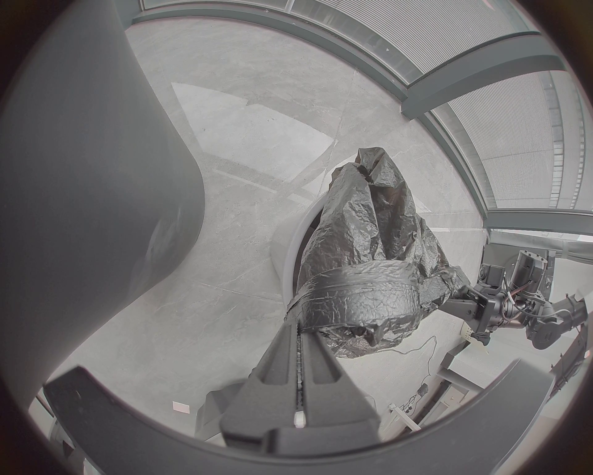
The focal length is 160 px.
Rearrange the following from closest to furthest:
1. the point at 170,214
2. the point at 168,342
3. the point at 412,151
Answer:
the point at 170,214
the point at 168,342
the point at 412,151

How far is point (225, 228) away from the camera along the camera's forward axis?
1.144 feet

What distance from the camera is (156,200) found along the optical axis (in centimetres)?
11.8

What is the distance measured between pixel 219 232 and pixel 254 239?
8.3 cm

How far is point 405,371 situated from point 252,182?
1.284 meters

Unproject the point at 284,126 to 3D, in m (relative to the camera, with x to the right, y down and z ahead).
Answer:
(-0.034, -0.298, 0.374)

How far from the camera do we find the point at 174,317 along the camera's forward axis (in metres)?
0.316

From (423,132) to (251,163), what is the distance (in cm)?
85.6

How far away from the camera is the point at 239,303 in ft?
1.209

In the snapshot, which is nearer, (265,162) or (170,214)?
(170,214)

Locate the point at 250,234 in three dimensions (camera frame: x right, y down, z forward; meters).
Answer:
(-0.110, -0.009, 0.368)

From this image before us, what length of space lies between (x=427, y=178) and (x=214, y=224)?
2.839ft

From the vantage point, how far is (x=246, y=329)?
378mm

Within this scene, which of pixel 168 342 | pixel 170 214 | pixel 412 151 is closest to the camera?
pixel 170 214

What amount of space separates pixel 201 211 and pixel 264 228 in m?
0.145

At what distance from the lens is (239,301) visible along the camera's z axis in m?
0.369

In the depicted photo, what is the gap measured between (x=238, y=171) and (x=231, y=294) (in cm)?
29.4

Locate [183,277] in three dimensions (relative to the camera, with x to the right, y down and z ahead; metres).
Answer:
(-0.268, 0.091, 0.323)

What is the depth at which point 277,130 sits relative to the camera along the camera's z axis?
0.369 metres

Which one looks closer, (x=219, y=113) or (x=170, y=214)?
(x=170, y=214)

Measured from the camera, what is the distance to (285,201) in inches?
15.33

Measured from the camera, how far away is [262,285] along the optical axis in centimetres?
38.5

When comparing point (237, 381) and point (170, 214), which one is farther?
point (237, 381)
